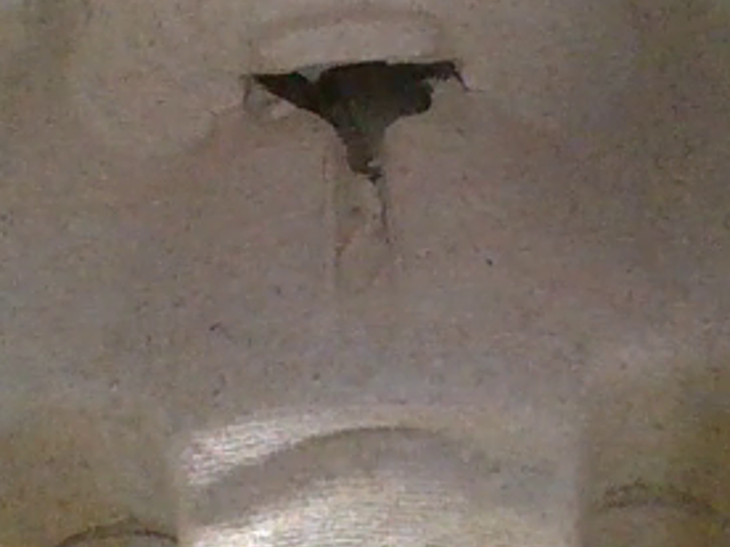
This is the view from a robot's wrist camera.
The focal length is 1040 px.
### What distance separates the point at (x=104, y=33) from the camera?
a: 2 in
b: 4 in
b

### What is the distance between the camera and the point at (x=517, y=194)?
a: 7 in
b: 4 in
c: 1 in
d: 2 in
b

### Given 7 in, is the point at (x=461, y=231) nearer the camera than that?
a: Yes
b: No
a

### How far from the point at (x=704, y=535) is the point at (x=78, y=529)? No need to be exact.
2 in

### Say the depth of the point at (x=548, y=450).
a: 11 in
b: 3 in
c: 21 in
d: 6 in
b

